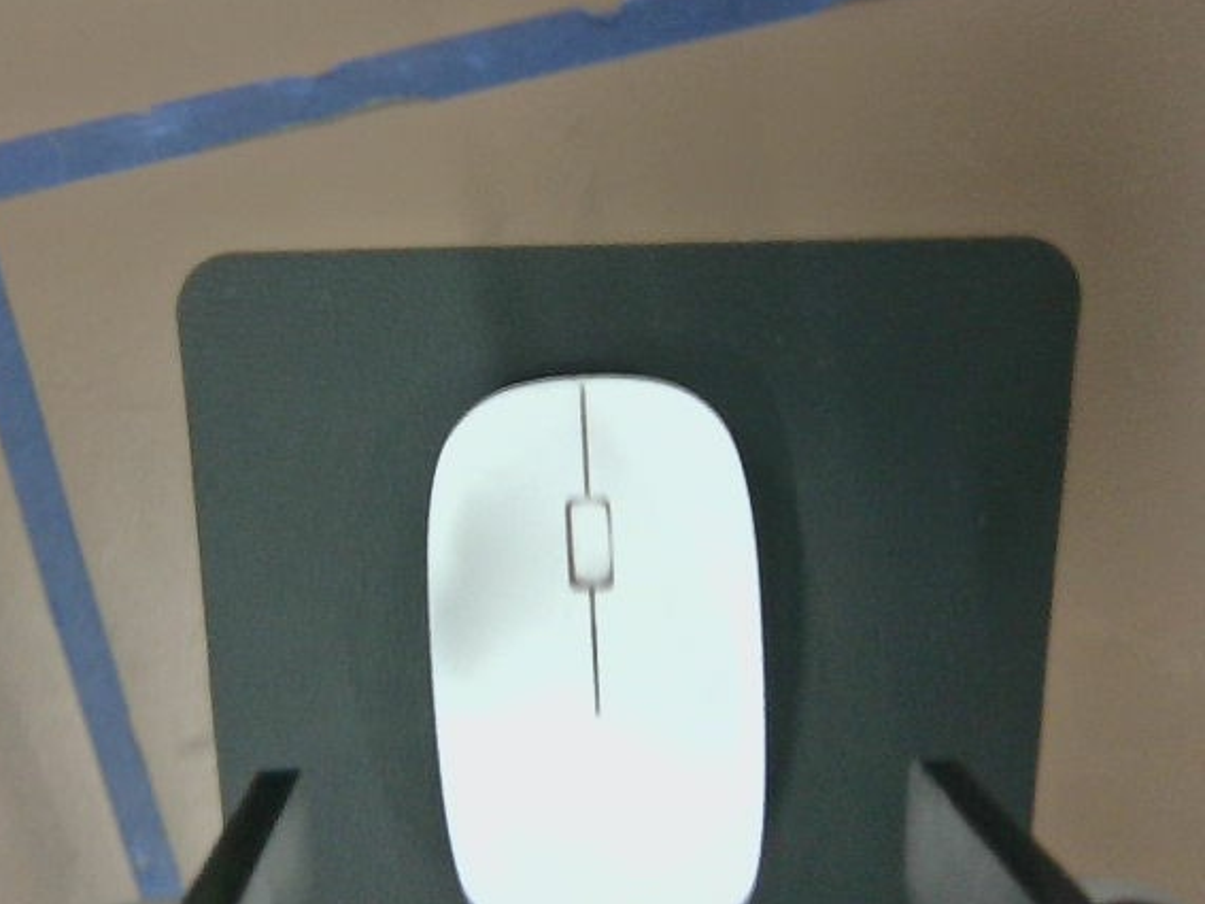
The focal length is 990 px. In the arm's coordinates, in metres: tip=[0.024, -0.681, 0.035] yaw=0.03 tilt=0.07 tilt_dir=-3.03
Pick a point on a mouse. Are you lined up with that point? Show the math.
Mouse: pixel (596, 668)
Where the gripper would land: (601, 737)
Gap right in the picture ≈ -0.001 m
Gap up in the picture ≈ 0.014 m
Picture right, in the arm's axes = (cos(yaw), sin(yaw)) = (cos(0.03), sin(0.03)) = (1.000, 0.030)
Picture up, in the arm's axes = (-sin(yaw), cos(yaw)) = (-0.030, 1.000)
Move = gap right × picture right + gap up × picture up = -0.001 × (1.000, 0.030) + 0.014 × (-0.030, 1.000) = (-0.001, 0.014) m
Goal = tip + move = (0.024, -0.681) + (-0.001, 0.014) = (0.023, -0.667) m
Length of the move = √((-0.001)² + 0.014²) = 0.014 m
Lined up (within 0.02 m)? 0.014 < 0.02, so yes
